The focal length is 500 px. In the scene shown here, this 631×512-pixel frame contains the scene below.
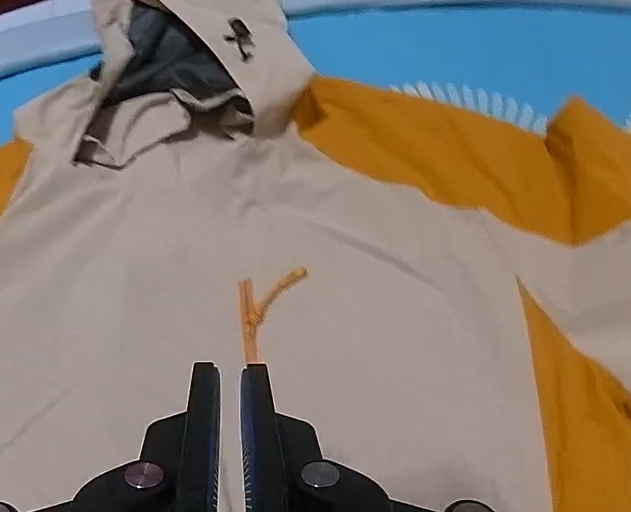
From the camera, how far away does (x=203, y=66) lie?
1.255 feet

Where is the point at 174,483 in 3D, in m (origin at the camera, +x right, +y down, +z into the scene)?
(-0.022, 0.039, 0.075)

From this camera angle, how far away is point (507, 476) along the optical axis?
0.24 m

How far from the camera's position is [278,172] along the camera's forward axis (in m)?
0.35

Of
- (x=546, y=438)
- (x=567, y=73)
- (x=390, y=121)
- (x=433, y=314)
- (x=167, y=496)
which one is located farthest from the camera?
(x=567, y=73)

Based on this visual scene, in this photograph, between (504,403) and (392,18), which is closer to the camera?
(504,403)

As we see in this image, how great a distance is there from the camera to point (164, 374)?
273mm

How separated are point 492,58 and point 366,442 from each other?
0.40 meters

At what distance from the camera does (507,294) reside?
0.996 ft

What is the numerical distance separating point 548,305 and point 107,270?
0.29 metres

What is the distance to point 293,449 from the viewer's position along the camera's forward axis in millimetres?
88

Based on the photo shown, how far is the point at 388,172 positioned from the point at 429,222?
5.2cm

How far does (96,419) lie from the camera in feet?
0.83

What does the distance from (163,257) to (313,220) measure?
10.4 centimetres

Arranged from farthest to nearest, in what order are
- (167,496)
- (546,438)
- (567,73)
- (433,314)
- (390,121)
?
(567,73), (390,121), (433,314), (546,438), (167,496)

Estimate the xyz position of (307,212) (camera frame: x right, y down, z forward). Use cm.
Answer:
(-0.6, -3.0, 34.2)

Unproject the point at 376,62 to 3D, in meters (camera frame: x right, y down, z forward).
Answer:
(0.065, -0.185, 0.455)

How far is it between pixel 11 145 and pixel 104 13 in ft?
0.66

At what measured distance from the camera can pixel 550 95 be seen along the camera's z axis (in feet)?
1.42

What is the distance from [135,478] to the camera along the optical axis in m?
0.07

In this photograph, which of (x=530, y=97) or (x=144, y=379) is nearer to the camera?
(x=144, y=379)

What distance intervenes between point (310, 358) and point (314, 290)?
0.04 metres

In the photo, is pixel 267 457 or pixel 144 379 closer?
pixel 267 457
